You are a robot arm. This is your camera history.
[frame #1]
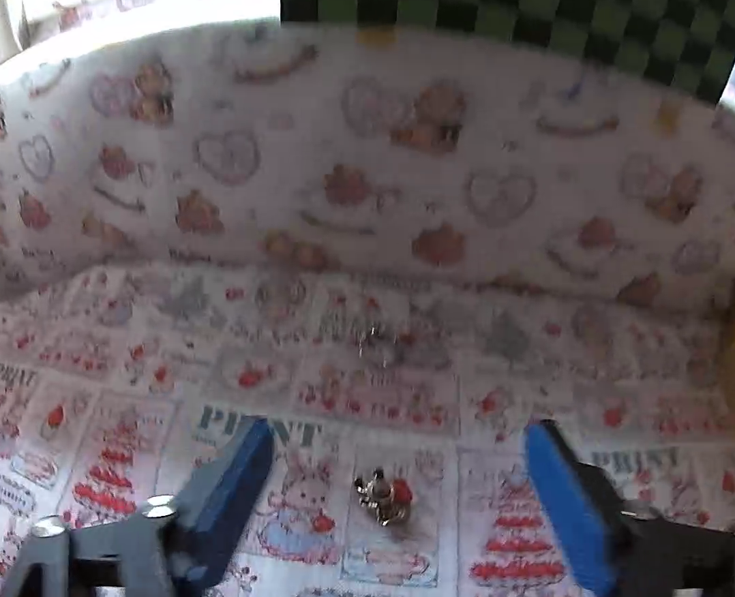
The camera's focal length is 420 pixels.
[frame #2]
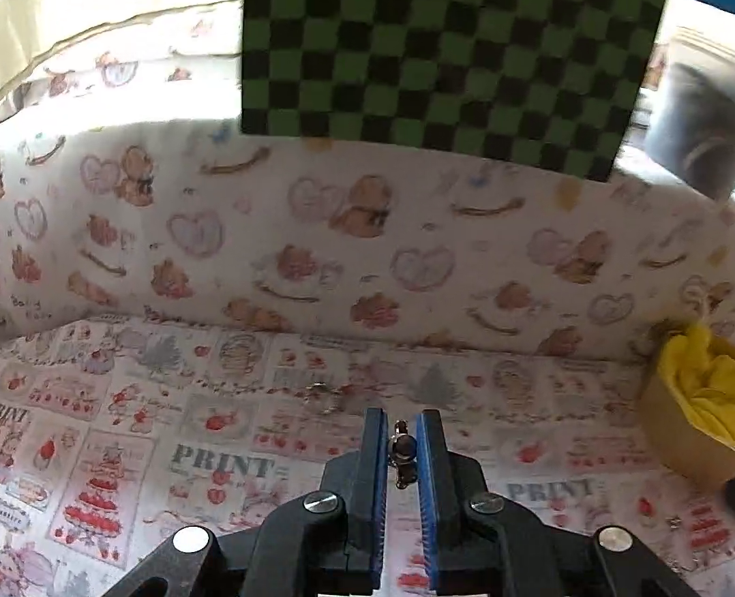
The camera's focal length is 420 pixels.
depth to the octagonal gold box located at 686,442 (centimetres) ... 18.7
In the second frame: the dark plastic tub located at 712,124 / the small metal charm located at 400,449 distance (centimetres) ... 26.2
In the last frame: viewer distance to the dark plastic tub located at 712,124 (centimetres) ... 17.7
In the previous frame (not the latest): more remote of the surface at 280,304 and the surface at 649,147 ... surface at 280,304
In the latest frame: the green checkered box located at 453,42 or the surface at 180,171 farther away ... surface at 180,171
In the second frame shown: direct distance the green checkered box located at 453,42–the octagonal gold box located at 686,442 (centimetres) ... 24.9
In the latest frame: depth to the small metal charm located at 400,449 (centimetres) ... 11.1
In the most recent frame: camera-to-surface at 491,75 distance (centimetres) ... 14.4
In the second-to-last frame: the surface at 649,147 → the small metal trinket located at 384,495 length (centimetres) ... 19.1
